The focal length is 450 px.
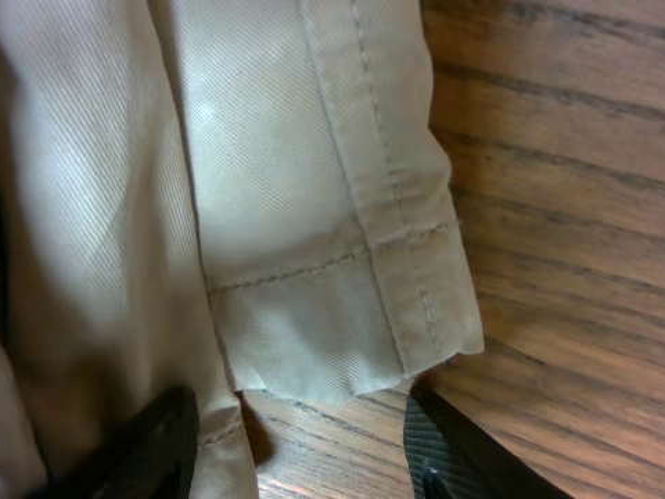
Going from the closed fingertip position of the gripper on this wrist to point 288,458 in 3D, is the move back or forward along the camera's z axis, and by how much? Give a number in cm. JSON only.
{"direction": "forward", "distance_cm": 1.9}

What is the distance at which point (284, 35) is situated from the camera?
64 mm

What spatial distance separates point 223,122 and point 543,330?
0.223ft

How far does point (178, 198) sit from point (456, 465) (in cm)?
6.2

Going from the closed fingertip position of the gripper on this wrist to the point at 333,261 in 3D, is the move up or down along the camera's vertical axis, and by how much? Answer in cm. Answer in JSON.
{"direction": "up", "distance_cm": 3.2}

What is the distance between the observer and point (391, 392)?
9.8cm

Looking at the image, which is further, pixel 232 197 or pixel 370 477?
pixel 370 477

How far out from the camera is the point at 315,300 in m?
0.082

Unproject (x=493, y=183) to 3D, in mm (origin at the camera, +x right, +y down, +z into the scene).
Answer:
(25, -10, 73)

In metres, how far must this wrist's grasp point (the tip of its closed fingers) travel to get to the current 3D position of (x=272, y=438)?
0.022

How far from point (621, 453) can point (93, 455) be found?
0.336 ft

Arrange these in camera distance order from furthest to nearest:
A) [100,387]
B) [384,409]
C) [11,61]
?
[384,409]
[100,387]
[11,61]

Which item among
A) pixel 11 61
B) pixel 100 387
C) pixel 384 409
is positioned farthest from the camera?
pixel 384 409

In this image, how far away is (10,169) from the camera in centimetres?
6.6

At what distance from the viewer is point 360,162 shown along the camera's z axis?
0.071m

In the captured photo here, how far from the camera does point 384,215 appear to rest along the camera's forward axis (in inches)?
2.94

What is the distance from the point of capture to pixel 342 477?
0.114 meters

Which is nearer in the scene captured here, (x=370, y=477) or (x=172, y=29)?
(x=172, y=29)

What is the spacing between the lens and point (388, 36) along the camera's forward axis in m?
0.063

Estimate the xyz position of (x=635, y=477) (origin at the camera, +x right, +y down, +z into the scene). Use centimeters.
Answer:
(6.5, 4.9, 10.1)

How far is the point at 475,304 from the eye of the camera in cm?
8.1

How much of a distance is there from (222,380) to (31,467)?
3.6 centimetres

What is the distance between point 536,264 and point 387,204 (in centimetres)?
2.8

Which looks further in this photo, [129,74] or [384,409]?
[384,409]

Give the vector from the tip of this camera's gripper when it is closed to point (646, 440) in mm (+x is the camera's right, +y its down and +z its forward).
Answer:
(71, 4, 1)

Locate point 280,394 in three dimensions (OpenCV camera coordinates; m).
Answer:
(-0.011, 0.030, 0.092)

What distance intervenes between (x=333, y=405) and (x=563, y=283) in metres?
0.054
